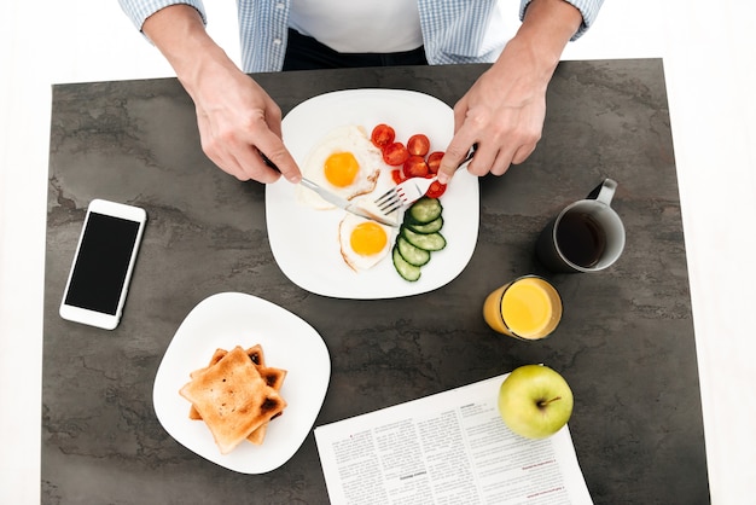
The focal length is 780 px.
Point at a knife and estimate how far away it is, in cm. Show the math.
Pixel: (335, 197)
Edges: (257, 151), (396, 227)
Span in pixels = sqrt((396 - 257)^2 + (227 - 151)^2) = 158 px
Real span ≈ 17.1 cm
Distance = focal length * real span / span in pixels = 780 * 17.1 / 158 = 84.4 cm
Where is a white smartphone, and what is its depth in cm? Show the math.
Pixel: (103, 263)
Edges: (86, 323), (121, 203)
Span in pixels = sqrt((121 - 86)^2 + (323 - 203)^2) = 125 px
Real span ≈ 13.3 cm
Distance = focal length * real span / span in pixels = 780 * 13.3 / 125 = 83.0 cm
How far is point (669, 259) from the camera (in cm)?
85.6
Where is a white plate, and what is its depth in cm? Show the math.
Pixel: (321, 227)
Edges: (336, 295), (399, 90)
Span in pixels = sqrt((399 - 336)^2 + (295 - 90)^2) = 214 px
Real span ≈ 23.4 cm
Distance = focal length * real span / span in pixels = 780 * 23.4 / 214 = 85.3 cm
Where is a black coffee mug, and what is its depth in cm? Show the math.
Pixel: (583, 234)
Edges: (548, 268), (616, 189)
Span in pixels = sqrt((616 - 548)^2 + (268 - 189)^2) = 104 px
Real span ≈ 10.8 cm
Distance = focal length * real span / span in pixels = 780 * 10.8 / 104 = 81.0 cm
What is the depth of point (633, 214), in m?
0.86
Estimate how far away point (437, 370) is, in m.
0.84
